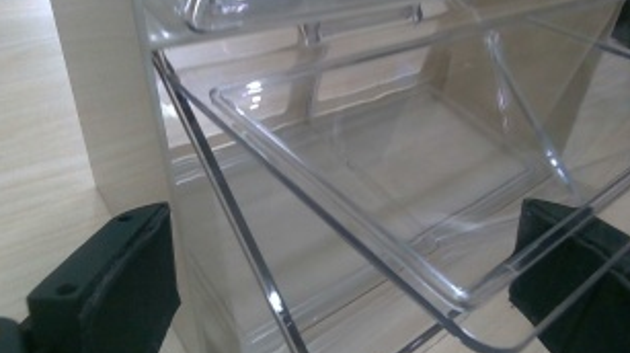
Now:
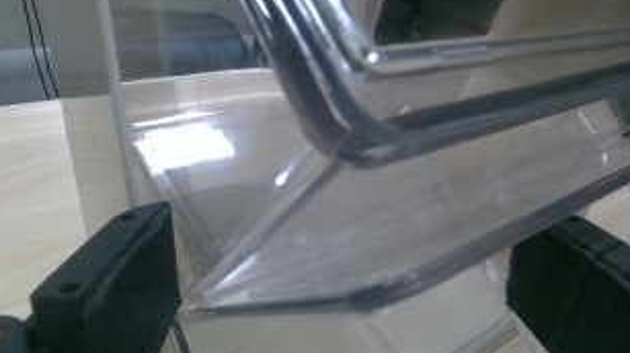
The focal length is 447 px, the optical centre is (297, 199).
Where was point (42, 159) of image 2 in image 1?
[12, 40]
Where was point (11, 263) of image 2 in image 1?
out of view
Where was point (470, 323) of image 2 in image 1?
[478, 184]
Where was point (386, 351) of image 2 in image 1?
[394, 209]
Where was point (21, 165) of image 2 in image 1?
out of view
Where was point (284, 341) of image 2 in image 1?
[288, 201]
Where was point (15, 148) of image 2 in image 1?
out of view
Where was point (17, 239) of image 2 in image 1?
out of view
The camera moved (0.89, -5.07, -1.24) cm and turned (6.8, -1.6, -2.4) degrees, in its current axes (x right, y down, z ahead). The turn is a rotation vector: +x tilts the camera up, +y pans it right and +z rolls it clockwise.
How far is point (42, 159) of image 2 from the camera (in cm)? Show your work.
Match in image 1: (12, 40)
Lens distortion: small
Without the rotation = (12, 40) rotated by (-6.8, 1.6, 2.4) degrees = (44, 89)
Shift in y = 89 - 159 = -70 px
Pixels from centre = 89 - 199 = -110 px
Depth = (focal length * move down - pixels from centre * move ahead) / shift = (447 * (-5.07) - (-110) * (-1.24)) / (-70) = (-2266.29 - 136.4) / (-70) = -2402.69 / (-70) = 34.3 cm
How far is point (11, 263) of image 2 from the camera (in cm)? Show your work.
Match in image 1: out of view, so can't triangulate
Estimated depth ~ 26.4 cm
